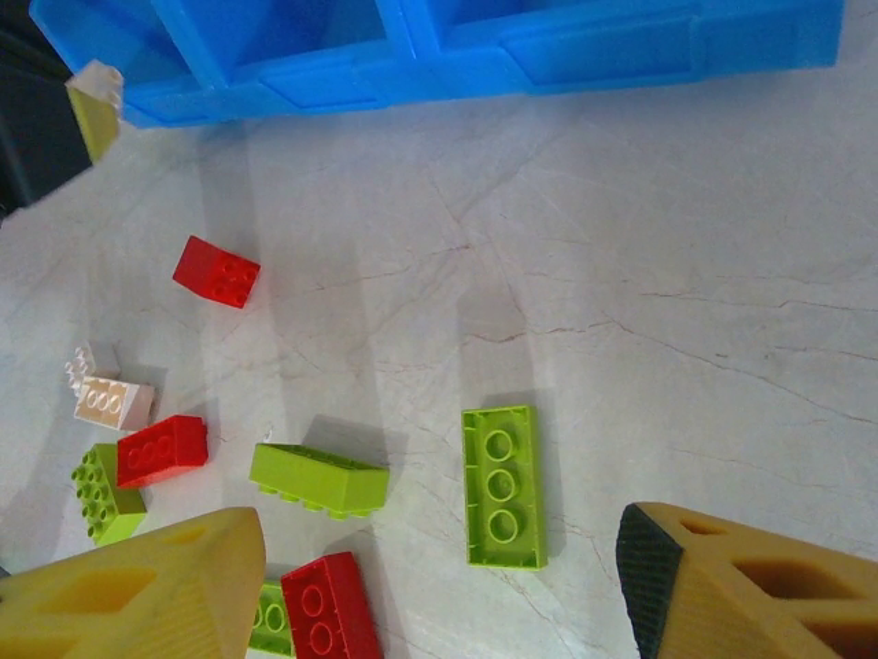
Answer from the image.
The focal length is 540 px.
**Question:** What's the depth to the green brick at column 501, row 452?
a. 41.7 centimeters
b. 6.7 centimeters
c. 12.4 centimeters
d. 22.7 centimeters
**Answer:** d

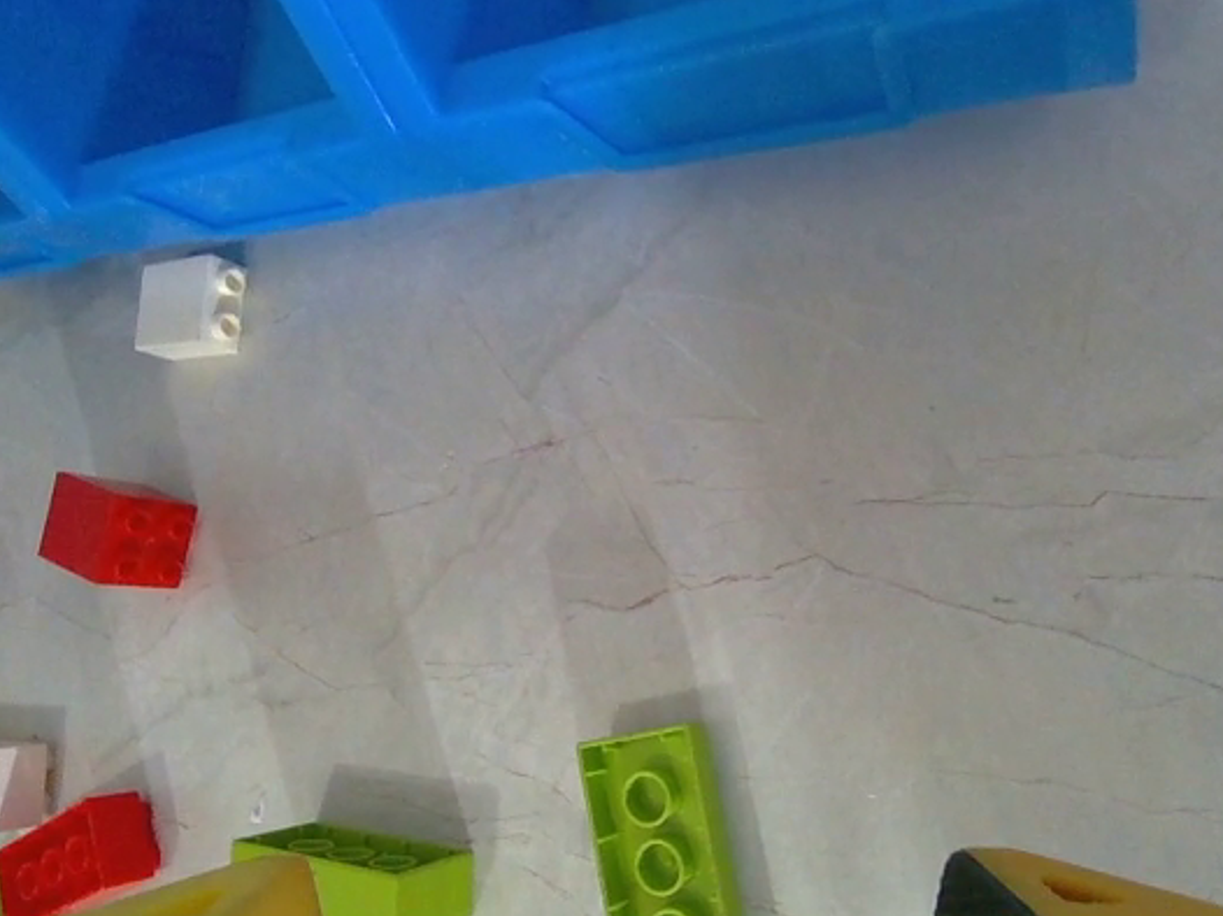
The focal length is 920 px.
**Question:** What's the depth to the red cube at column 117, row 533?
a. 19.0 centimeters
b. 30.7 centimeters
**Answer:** b

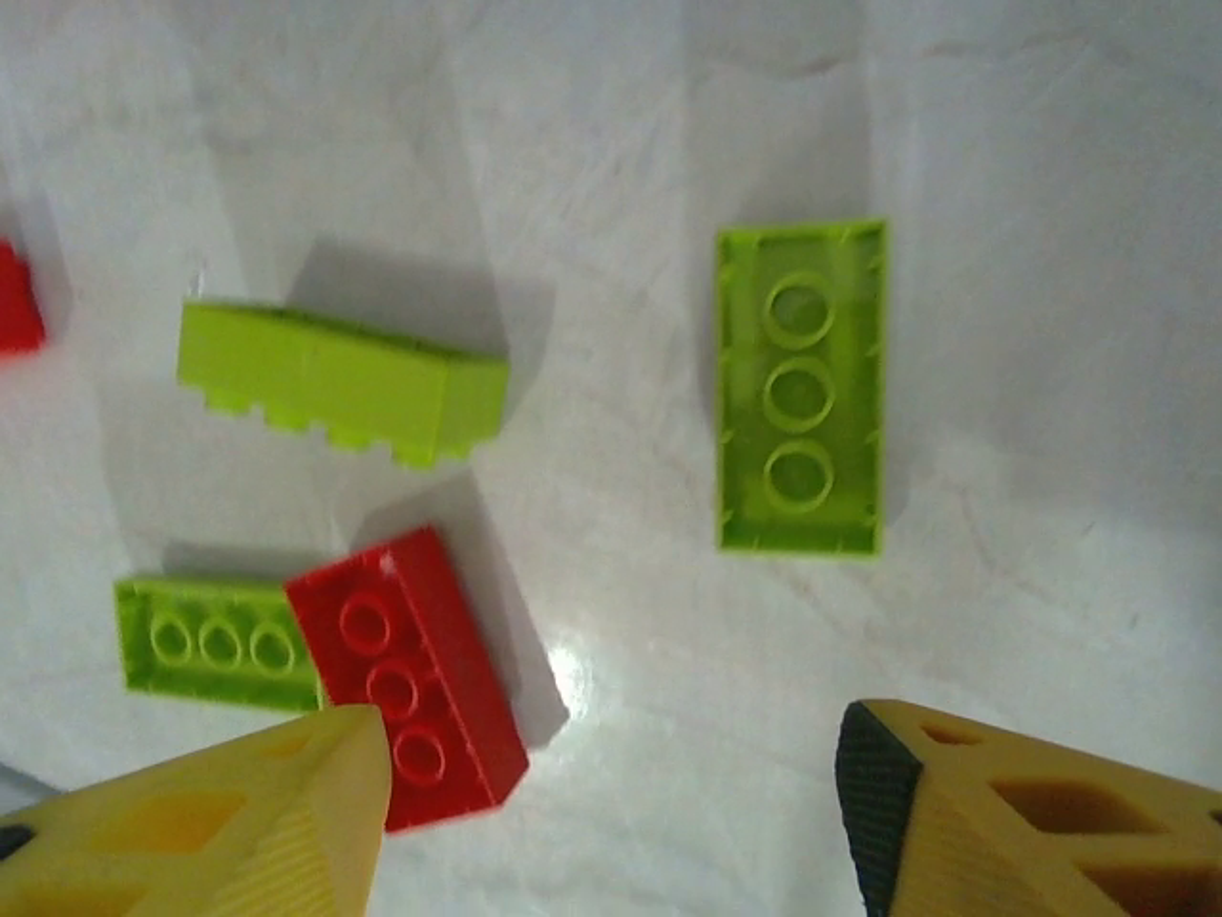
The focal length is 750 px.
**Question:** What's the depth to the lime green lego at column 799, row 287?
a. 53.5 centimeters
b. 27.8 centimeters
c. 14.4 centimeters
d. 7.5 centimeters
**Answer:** c

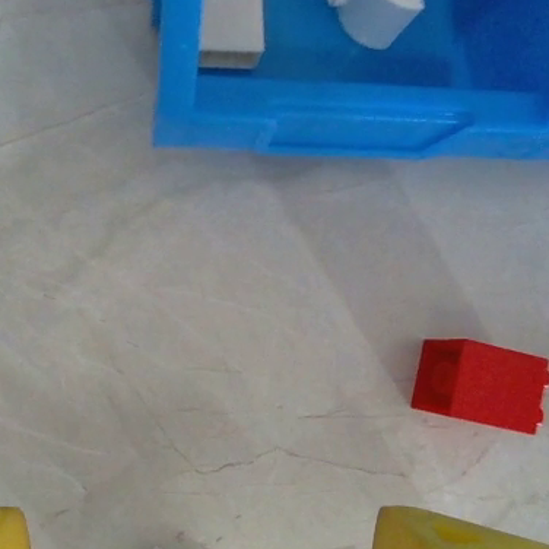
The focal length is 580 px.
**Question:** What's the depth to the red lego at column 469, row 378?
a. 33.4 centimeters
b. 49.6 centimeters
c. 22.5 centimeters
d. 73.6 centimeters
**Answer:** c

